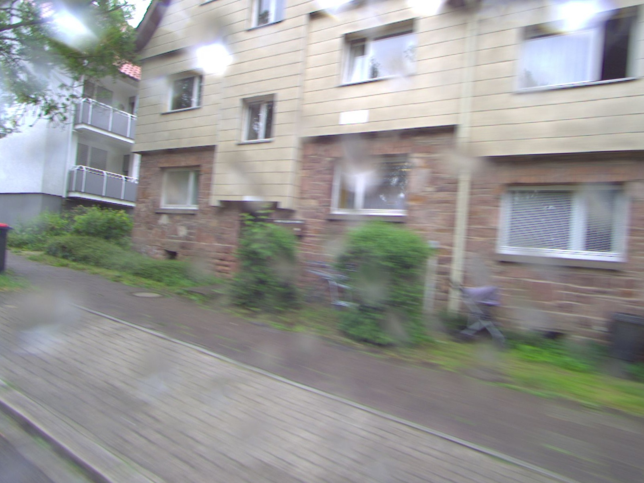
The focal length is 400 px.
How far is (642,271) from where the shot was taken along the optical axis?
5.88 m

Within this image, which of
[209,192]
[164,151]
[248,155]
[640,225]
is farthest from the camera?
[164,151]

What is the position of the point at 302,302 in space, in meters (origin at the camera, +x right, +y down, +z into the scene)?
(-0.42, 1.23, 8.36)

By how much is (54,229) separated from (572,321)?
52.9ft

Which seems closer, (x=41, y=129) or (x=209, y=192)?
(x=209, y=192)

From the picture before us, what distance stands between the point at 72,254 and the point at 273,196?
6614mm

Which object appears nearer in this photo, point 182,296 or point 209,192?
point 182,296

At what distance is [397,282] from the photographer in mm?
5892

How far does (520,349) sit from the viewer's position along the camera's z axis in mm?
6412

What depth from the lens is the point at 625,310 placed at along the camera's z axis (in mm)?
5961

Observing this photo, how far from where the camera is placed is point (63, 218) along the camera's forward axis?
52.7 feet

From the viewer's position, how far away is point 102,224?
12.4 m

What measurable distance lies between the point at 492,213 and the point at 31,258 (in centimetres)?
1248

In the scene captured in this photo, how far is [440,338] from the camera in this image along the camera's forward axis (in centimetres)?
665

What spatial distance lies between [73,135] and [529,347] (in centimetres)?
1783

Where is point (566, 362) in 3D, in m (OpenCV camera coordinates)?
(3.65, 1.73, 5.81)

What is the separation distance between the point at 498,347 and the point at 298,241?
15.6 ft

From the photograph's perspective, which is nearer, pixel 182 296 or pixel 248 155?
pixel 182 296

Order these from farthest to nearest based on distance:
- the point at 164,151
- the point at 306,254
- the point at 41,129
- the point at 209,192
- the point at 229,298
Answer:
the point at 41,129, the point at 164,151, the point at 209,192, the point at 306,254, the point at 229,298

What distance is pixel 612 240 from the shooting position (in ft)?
21.4

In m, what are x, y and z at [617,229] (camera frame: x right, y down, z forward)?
(4.80, -0.18, 6.38)

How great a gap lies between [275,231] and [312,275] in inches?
65.5

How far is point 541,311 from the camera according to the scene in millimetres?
6544
